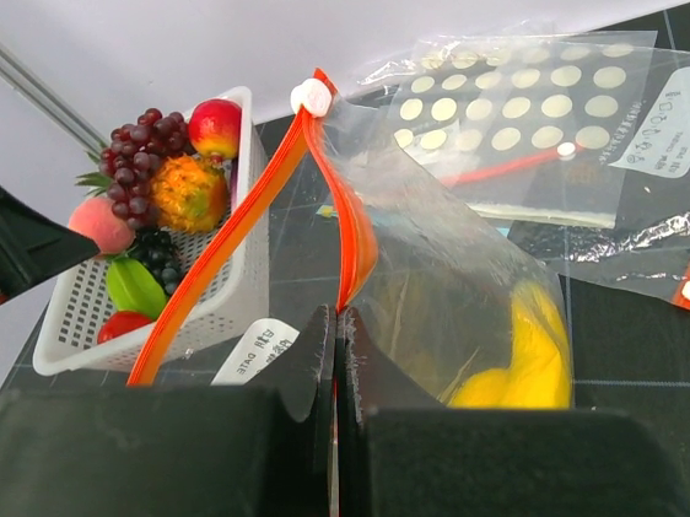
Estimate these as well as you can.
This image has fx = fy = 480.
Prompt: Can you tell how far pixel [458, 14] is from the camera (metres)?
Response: 0.578 metres

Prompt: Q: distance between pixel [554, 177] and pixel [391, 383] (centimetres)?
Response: 41.3 centimetres

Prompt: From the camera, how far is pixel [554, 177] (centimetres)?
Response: 44.4 centimetres

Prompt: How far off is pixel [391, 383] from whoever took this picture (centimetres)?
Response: 8.8 centimetres

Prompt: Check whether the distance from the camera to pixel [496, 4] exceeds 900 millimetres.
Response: no

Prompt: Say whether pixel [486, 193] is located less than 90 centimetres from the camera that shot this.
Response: yes

